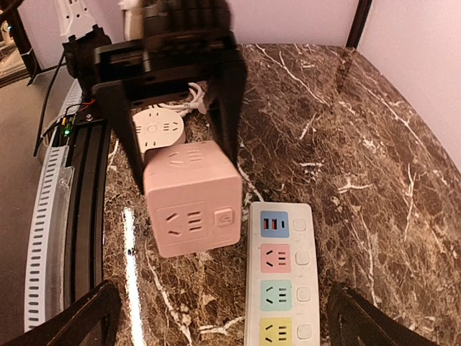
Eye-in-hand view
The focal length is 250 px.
- Sweeping across the picture rightward, which of the strip or the pink cube seen at 191,198 gets touched last? Format: JSON
- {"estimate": "the strip"}
- If the arm picks up objects in order from the right of the image to the left, which does it grab first, the strip or the pink cube seen at 191,198? Format: JSON
- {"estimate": "the strip"}
